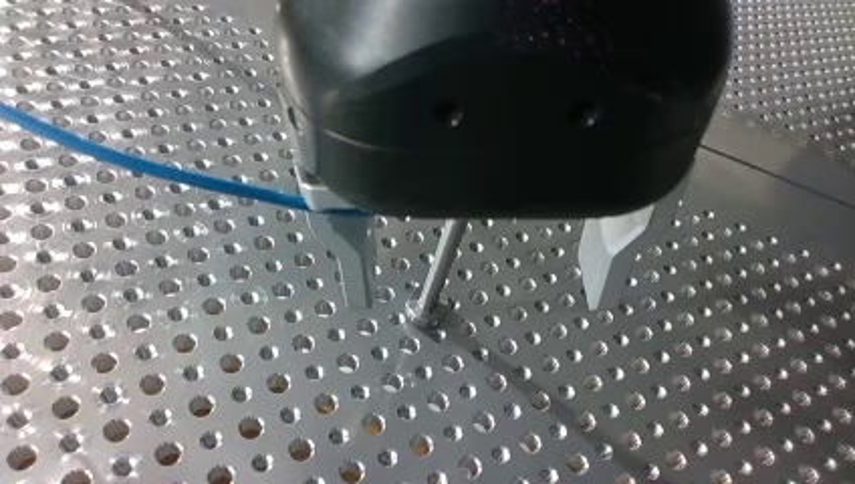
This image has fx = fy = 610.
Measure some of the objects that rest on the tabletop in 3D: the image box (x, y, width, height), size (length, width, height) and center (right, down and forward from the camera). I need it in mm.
1. metal rod: [409, 220, 57, 101], [9, 6, 59], [3, 14, 248] mm

